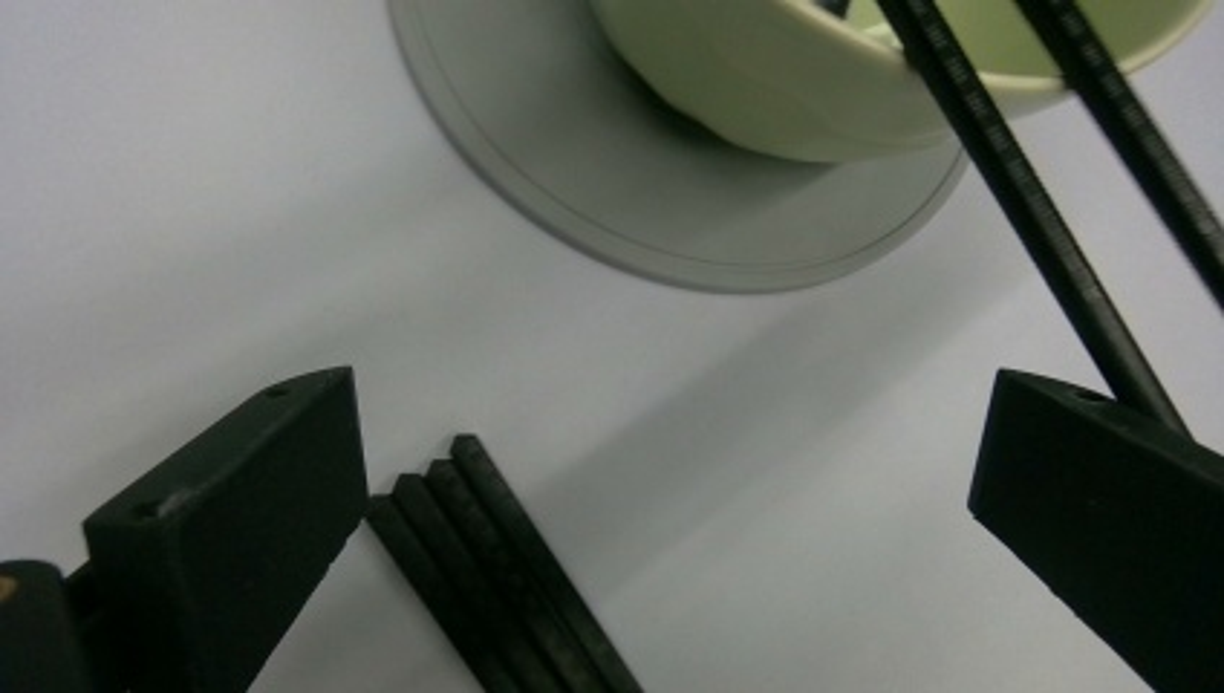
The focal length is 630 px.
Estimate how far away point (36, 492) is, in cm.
11.0
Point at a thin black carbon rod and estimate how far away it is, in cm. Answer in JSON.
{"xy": [1072, 41], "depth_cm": 7.8}
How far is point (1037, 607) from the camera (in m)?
0.151
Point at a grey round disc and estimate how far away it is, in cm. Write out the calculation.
Position in the image: (717, 218)
Opposite edges: (408, 60), (894, 245)
Size in the image = √((894 − 408)² + (245 − 60)²) = 520 px
Real size ≈ 12.2 cm
Depth = focal length × real size / size in the image = 630 × 12.2 / 520 = 14.8 cm
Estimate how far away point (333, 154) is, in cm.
13.2
